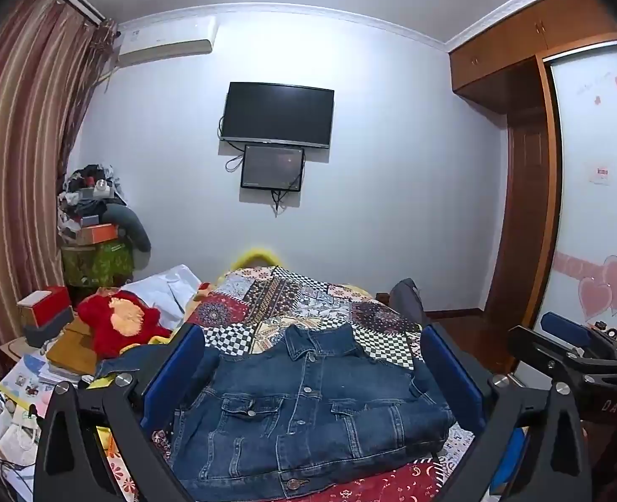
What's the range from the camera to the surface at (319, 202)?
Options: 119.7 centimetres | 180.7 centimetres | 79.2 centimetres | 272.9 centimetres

180.7 centimetres

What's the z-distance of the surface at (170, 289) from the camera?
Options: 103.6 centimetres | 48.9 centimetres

103.6 centimetres

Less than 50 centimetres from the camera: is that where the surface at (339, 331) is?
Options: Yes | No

No

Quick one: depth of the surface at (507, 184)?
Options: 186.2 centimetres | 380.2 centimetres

186.2 centimetres

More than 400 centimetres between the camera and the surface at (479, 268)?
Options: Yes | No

No

